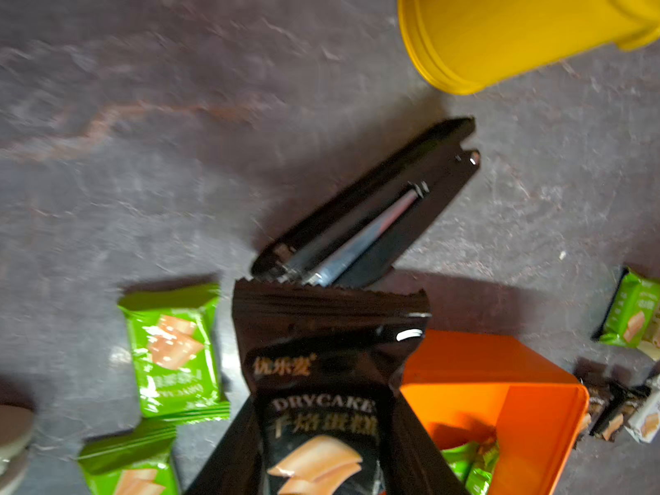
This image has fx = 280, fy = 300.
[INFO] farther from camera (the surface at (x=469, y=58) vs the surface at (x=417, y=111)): the surface at (x=417, y=111)
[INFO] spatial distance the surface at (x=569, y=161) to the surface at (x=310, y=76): 220 millimetres
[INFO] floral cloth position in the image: can't see any floral cloth
